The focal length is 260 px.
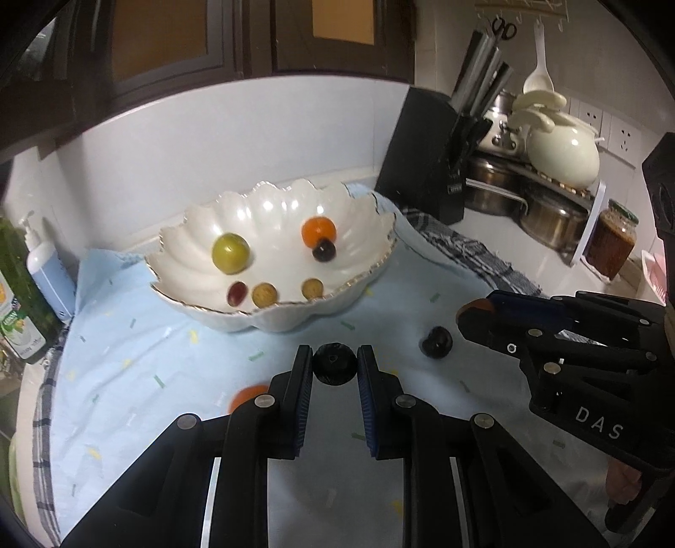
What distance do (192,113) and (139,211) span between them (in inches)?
6.53

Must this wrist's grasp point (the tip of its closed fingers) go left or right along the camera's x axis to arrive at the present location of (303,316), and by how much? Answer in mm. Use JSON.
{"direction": "left", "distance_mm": 25}

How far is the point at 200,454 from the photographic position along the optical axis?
0.188 ft

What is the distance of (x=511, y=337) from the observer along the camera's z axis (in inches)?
3.90

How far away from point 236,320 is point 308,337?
7.3 centimetres

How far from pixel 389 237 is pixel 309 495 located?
240mm

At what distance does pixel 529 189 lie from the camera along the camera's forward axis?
368 millimetres

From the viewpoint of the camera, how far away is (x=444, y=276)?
291 millimetres

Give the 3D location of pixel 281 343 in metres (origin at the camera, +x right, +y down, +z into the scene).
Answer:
(-0.049, 0.052, 0.231)

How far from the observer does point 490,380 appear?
0.621 ft

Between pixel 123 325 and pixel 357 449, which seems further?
pixel 123 325

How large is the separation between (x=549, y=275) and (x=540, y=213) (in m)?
0.138

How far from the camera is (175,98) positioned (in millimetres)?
235

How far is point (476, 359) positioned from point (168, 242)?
14.33 inches

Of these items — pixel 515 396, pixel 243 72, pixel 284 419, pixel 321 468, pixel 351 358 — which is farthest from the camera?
pixel 243 72

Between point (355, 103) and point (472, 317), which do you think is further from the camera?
point (355, 103)

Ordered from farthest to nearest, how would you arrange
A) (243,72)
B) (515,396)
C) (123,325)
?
(243,72), (123,325), (515,396)

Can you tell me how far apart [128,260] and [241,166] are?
231mm

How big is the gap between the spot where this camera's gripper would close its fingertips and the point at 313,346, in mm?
101

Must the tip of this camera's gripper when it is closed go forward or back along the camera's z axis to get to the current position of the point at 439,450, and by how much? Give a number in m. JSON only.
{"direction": "back", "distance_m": 0.075}

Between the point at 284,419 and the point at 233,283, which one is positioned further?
the point at 233,283

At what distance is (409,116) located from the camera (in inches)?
13.23

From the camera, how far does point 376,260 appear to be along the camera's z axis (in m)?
0.246

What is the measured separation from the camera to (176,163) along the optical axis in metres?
0.297

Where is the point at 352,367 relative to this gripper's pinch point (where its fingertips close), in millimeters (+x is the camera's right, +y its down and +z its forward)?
(9, 4, -12)

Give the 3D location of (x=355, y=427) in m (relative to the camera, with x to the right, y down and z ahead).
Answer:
(0.016, 0.104, 0.171)

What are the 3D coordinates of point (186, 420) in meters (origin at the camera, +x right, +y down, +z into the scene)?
(-0.047, 0.043, 0.065)
